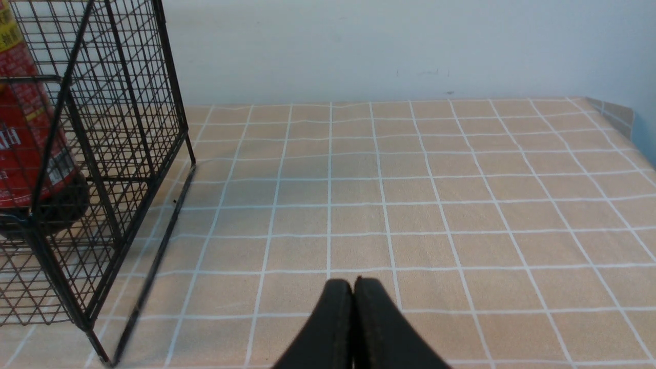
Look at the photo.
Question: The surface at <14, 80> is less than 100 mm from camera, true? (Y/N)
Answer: N

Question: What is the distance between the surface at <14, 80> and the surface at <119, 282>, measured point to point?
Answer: about 166 mm

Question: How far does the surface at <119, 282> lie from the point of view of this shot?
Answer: about 346 mm

